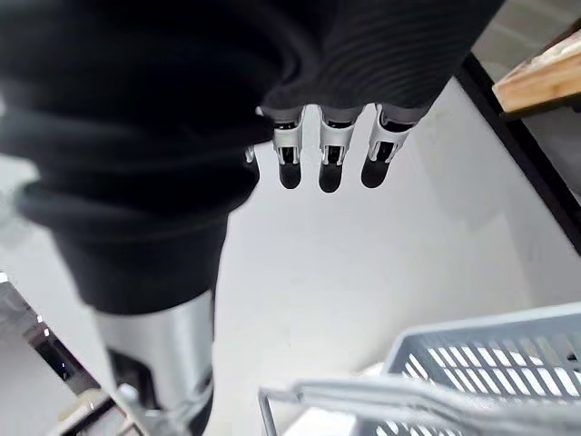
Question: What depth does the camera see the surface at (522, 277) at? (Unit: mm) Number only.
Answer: 608

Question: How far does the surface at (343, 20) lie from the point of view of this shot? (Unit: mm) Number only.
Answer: 54

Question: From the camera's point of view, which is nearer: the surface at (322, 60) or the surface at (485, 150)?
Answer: surface at (322, 60)

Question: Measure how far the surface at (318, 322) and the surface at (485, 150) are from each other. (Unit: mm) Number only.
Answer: 540

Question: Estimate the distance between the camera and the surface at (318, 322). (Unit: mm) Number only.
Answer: 632

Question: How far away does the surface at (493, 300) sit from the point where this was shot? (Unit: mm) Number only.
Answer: 614

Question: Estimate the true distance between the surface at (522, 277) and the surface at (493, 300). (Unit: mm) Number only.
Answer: 81

